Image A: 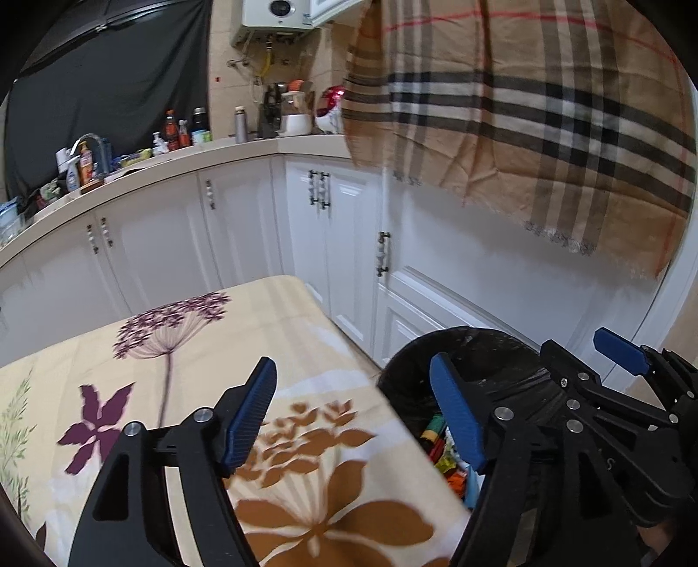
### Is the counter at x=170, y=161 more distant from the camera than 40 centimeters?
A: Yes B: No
A

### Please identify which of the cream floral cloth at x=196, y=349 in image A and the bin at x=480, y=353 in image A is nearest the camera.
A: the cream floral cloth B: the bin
A

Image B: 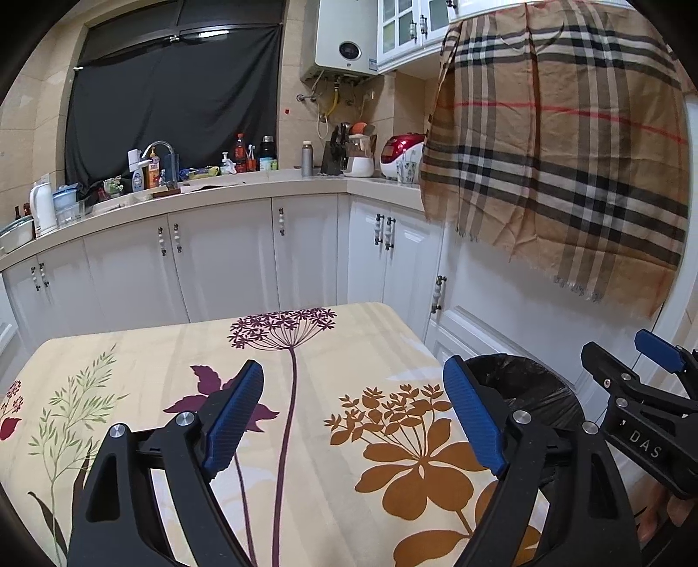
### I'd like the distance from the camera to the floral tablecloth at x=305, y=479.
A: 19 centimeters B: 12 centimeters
A

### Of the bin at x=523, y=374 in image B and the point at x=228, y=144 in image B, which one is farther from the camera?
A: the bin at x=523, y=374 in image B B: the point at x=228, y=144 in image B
B

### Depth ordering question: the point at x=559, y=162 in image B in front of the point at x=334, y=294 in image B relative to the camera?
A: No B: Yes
B

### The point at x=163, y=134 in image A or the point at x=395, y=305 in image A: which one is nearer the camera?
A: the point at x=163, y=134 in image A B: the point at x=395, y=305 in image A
B

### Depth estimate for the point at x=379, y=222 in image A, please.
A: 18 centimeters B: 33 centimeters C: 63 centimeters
C

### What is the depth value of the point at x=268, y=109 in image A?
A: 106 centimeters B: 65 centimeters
A

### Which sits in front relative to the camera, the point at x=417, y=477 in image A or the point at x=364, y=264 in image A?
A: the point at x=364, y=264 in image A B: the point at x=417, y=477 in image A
B

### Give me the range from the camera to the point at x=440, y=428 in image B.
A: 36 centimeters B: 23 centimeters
B

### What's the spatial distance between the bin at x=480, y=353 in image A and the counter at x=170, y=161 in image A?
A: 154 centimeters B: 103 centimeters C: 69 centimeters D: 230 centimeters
B

